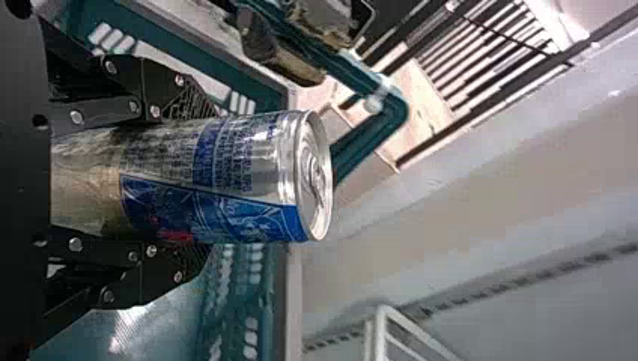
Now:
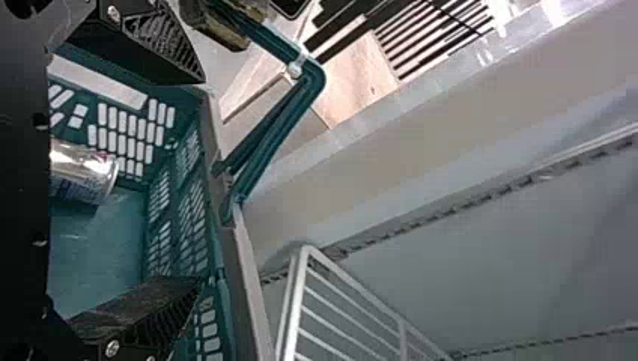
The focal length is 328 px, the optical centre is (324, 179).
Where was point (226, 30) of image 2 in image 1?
[299, 63]
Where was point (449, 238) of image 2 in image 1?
[566, 299]
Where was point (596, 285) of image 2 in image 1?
out of view
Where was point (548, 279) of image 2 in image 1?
out of view
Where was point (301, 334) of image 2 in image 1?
out of view
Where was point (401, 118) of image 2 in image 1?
[509, 153]
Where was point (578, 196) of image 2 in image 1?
out of view
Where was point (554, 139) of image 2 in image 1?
out of view
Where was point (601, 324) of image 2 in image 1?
out of view
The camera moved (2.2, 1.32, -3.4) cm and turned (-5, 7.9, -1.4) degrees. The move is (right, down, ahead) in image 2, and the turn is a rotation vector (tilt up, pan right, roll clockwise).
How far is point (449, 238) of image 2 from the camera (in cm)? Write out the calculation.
In image 1: (566, 299)
Lens distortion: small
Corrected for the turn = (566, 299) rotated by (5, -7.9, 1.4) degrees = (495, 264)
Parallax in x = 495 − 449 = 46 px
Pixels from centre = 495 − 324 = 171 px
Depth = (focal length × move right − pixels from centre × move ahead) / parallax = (328 × 2.2 − 171 × (-3.4)) / 46 = (721.6 − (-581.4)) / 46 = 1303 / 46 = 28.3 cm
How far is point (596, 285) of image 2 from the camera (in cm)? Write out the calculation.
In image 1: out of view, so can't triangulate
Depth by eye ≈ 30.6 cm
